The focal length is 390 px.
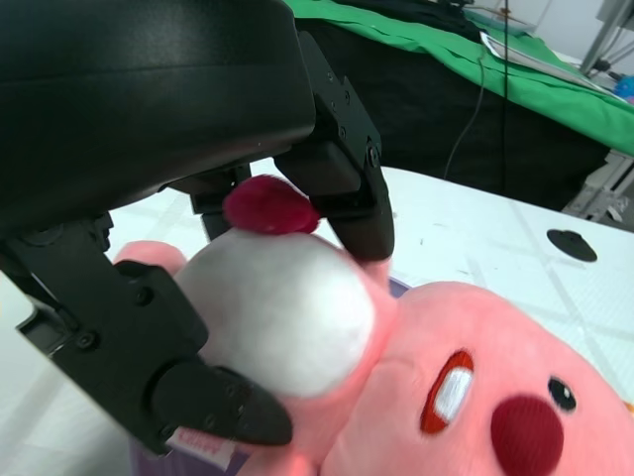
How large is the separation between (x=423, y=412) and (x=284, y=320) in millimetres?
53

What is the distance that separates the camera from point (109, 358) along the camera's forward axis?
0.077 m

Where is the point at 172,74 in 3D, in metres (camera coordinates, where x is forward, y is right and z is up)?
(0.062, -0.024, 0.026)

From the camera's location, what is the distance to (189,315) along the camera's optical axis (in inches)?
3.64

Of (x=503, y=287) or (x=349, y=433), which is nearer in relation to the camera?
(x=349, y=433)

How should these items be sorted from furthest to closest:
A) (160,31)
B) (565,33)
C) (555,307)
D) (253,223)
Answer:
(565,33) → (555,307) → (253,223) → (160,31)

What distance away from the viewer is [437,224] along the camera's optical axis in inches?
16.40

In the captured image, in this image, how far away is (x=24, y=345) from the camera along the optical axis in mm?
200

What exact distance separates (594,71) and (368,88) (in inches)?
34.91

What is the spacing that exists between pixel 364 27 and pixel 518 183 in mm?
427

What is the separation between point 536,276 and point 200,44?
404 millimetres

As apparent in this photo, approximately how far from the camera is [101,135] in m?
0.056

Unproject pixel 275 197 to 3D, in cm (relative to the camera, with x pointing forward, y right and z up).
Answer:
(15.2, -1.8, 1.6)

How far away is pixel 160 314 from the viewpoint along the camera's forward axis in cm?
8.6

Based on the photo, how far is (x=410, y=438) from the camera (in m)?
0.121

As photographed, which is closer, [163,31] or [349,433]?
[163,31]

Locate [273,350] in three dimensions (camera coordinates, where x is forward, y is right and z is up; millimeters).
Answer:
(129, -16, -37)

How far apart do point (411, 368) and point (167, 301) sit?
0.284ft

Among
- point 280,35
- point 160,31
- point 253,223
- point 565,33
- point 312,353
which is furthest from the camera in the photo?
point 565,33

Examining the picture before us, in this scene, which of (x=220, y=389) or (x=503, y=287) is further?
(x=503, y=287)

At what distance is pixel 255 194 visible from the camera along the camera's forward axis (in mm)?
154

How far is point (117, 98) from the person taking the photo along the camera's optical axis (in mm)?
57
